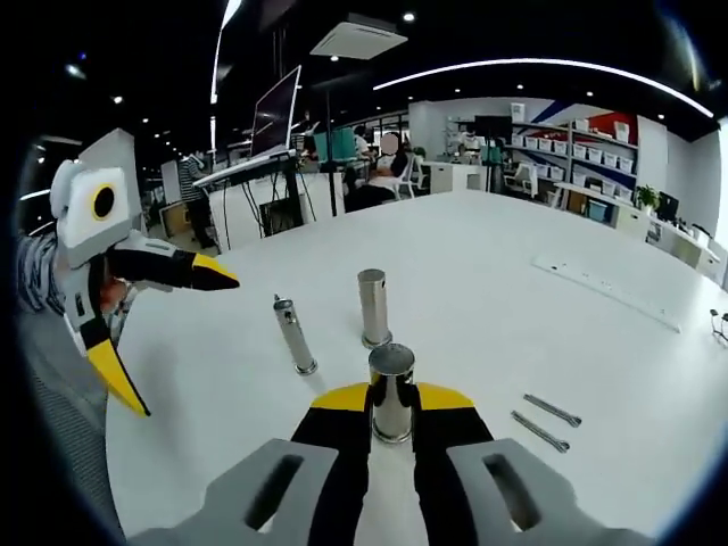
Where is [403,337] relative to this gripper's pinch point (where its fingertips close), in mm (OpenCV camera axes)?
(17, -11, 79)

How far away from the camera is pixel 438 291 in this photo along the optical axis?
0.871 feet

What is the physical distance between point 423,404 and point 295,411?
0.327 feet

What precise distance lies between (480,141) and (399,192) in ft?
8.252

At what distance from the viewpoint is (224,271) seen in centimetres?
18.1

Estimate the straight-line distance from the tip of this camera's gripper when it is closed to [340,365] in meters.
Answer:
0.063

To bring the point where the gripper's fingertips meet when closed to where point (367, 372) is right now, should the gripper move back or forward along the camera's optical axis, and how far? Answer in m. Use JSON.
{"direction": "forward", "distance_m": 0.046}

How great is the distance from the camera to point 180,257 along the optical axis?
155 millimetres

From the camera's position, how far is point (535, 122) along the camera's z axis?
3515 mm

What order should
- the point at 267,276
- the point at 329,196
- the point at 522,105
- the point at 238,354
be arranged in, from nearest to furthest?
the point at 238,354
the point at 267,276
the point at 329,196
the point at 522,105

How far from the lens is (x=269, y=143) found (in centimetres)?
54.6

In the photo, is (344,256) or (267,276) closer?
(267,276)

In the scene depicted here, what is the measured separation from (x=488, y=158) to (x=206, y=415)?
4.217 metres

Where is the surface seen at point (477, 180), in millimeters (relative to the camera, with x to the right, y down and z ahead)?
(1619, -1614, 3498)

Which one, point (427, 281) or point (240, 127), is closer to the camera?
point (427, 281)

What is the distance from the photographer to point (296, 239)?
448 millimetres

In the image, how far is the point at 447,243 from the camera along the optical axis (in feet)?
1.272

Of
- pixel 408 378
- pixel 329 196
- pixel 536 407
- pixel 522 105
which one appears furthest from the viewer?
pixel 522 105

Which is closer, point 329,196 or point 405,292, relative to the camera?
point 405,292

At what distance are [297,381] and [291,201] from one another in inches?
27.30

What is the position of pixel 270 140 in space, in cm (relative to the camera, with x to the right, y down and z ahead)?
(-30.0, -38.4, 54.2)

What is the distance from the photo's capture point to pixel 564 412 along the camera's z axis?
0.112 metres

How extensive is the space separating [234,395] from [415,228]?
16.45 inches

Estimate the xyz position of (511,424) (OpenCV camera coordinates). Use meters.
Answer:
(0.087, 0.095, 0.119)

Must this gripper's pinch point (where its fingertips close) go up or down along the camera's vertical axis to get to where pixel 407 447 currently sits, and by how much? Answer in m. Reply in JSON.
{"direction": "down", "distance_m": 0.038}

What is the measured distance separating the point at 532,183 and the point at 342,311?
505.3 centimetres

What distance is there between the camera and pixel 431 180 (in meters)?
3.384
